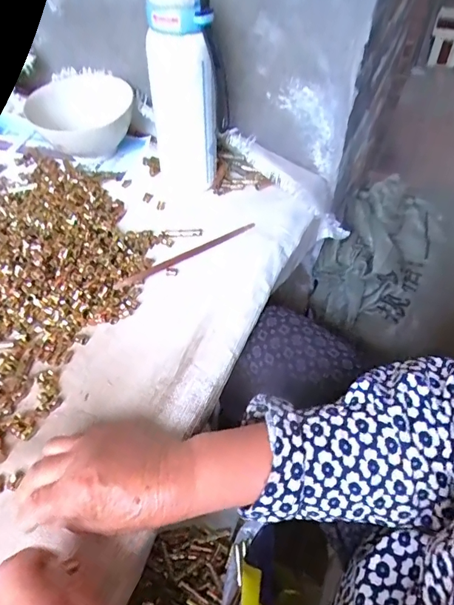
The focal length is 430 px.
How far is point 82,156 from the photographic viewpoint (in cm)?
60.8

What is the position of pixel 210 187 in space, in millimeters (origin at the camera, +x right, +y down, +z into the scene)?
(-21, -152, 563)

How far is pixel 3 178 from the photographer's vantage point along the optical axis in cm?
60.9

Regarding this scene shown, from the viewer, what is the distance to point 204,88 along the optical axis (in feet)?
1.539

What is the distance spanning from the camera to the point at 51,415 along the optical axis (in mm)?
387

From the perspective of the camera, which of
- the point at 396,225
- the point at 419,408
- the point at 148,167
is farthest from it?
the point at 396,225

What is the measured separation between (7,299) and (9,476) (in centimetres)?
18.7

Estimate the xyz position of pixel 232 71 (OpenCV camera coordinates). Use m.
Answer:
(0.007, -0.296, 0.546)

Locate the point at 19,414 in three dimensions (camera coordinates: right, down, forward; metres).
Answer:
(-0.188, 0.102, 0.387)

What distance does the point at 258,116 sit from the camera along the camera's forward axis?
1.916 ft

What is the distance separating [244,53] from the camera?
51.4 cm

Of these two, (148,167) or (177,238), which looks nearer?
(177,238)

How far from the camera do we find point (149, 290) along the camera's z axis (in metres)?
0.474

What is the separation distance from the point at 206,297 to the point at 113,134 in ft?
0.976

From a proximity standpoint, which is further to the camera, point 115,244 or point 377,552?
point 115,244

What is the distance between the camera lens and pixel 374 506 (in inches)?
12.21

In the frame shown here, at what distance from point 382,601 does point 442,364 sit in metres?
0.180

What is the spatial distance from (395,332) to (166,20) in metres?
0.582

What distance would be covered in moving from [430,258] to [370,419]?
1.887 ft

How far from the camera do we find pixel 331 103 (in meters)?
0.518

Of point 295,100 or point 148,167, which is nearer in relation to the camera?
point 295,100

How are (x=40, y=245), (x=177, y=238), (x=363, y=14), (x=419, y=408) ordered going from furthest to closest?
1. (x=177, y=238)
2. (x=40, y=245)
3. (x=363, y=14)
4. (x=419, y=408)

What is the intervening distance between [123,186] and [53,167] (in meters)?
0.115
